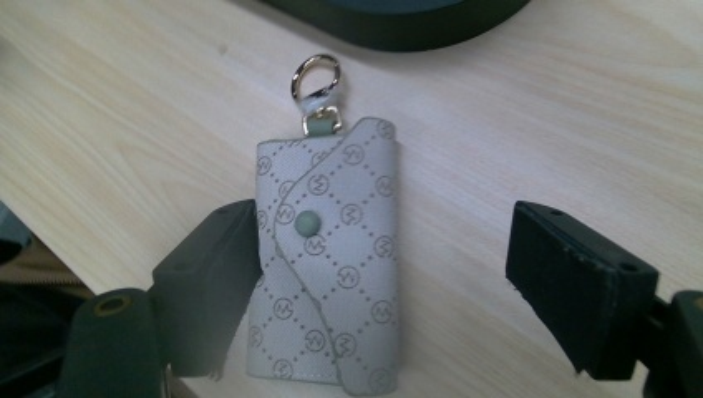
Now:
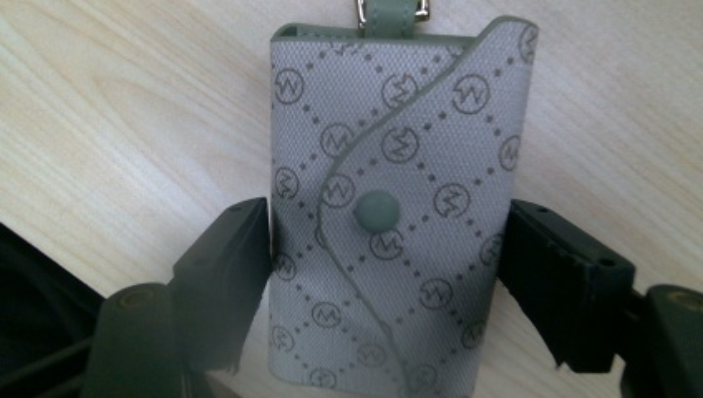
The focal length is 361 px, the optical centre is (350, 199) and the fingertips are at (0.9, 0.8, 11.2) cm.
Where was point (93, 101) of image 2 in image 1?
[158, 195]
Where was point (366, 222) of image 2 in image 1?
[301, 231]
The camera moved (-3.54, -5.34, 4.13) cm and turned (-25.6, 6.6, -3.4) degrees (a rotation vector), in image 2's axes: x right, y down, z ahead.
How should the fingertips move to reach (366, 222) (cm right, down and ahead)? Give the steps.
Same point in image 1: (301, 231)
Lens distortion: small
Without the rotation = (301, 231) rotated by (25.6, -6.6, 3.4) degrees = (255, 58)
Parallax in y = 58 − 222 = -164 px
Pixels from centre = 58 − 199 = -141 px
Depth = (focal length × move down − pixels from centre × move ahead) ÷ parallax = (361 × (-5.34) − (-141) × 4.13) ÷ (-164) = (-1927.74 − (-582.33)) ÷ (-164) = -1345.41 ÷ (-164) = 8.2 cm
Right of the camera = (x − centre x) × depth ÷ focal length = (366 − 350) × 8.2 ÷ 361 = 0.4 cm
Down from the camera = (y − centre y) × depth ÷ focal length = (222 − 199) × 8.2 ÷ 361 = 0.5 cm
Offset = (right, down, depth) − fingertips = (0.4, 0.5, 8.2) − (0.9, 0.8, 11.2) = (-0.5, -0.3, -3.0) cm
Between the fingers? maybe
